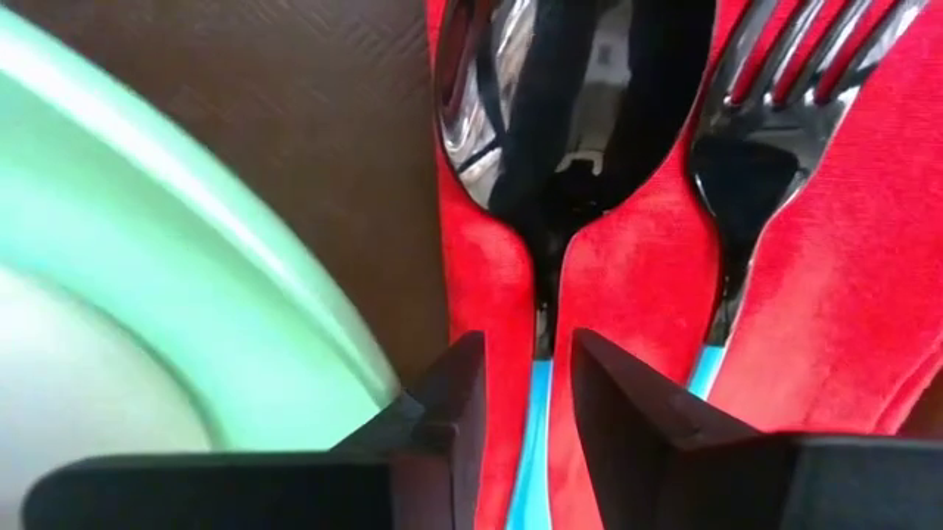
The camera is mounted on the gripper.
The straight-line distance between the gripper tips and the spoon located at (x=568, y=133) is 5 centimeters.
The side-to-side move that centers the gripper on the fork located at (x=766, y=117) is 4 centimeters right.
In the tool frame, the fork located at (x=766, y=117)'s up/down displacement from the approach line is 5 centimeters up.
